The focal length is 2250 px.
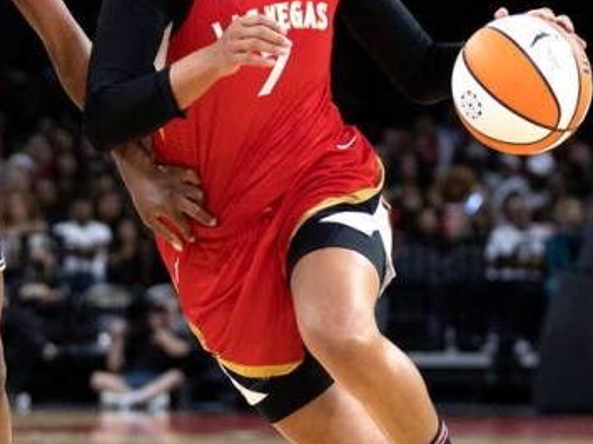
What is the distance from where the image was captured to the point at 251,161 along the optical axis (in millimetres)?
4908

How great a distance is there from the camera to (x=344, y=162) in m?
4.93

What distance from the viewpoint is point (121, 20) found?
4741 mm

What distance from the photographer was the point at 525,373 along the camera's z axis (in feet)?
52.9

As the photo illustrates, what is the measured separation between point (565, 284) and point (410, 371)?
10.4 m

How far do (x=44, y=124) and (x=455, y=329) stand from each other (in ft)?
16.9

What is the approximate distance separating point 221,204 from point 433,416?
66 centimetres

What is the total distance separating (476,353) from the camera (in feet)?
53.3

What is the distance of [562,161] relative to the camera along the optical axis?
1779 centimetres

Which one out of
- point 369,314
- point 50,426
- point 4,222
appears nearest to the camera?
point 369,314

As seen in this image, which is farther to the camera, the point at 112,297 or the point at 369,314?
the point at 112,297

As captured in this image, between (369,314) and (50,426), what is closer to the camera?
(369,314)

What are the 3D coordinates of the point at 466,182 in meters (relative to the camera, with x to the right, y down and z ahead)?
(1.30, -0.30, 17.29)

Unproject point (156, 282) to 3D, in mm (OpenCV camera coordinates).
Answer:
(-1027, 446, 16509)

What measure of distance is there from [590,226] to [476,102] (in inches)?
405

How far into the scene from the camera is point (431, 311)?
53.5 feet

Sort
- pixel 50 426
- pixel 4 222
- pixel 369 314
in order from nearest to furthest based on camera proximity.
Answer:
pixel 369 314 → pixel 50 426 → pixel 4 222

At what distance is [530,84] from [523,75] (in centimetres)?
2

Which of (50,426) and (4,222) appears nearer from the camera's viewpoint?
(50,426)

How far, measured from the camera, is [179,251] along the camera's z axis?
4.99m

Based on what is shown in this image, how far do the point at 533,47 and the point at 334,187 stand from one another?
54cm

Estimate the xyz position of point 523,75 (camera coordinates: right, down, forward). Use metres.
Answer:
(0.49, -0.32, 4.91)

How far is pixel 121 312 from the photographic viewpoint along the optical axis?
16402mm
